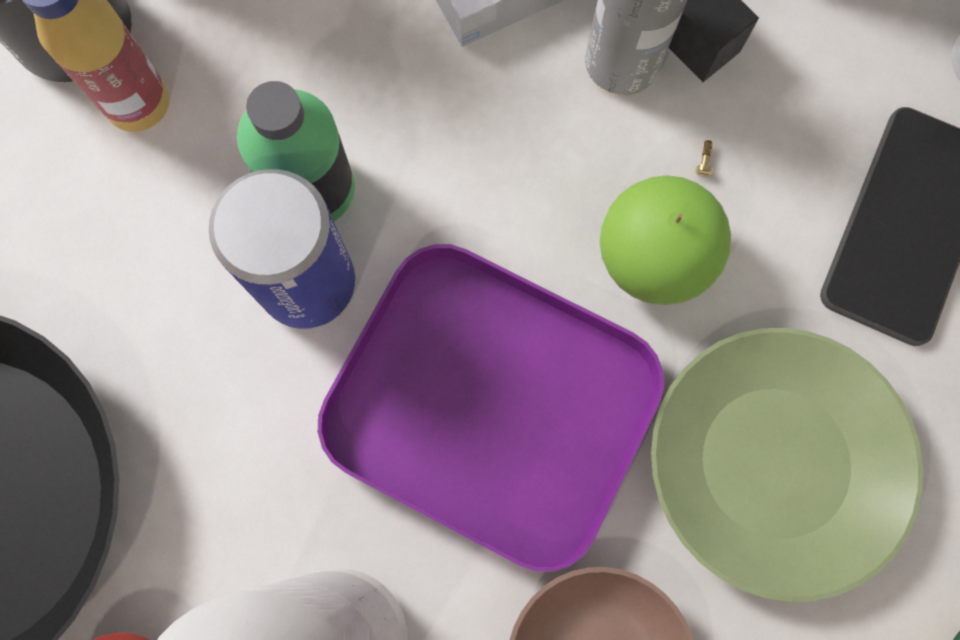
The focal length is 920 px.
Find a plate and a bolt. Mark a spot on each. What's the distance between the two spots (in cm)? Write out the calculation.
Plate: pixel (787, 464), depth: about 59.2 cm
Bolt: pixel (705, 161), depth: about 63.3 cm
Difference in the image plane: about 20.5 cm
Depth difference = 63.3 - 59.2 = 4.1 cm
Total distance = sqrt(difference in the image plane^2 + depth difference^2) = sqrt(20.5^2 + 4.1^2) = 20.9 cm
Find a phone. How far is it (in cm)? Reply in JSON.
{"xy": [902, 232], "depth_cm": 62.3}
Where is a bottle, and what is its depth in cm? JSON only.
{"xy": [296, 141], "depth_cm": 52.9}
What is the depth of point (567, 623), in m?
0.570
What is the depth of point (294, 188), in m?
0.507
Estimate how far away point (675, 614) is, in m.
0.549
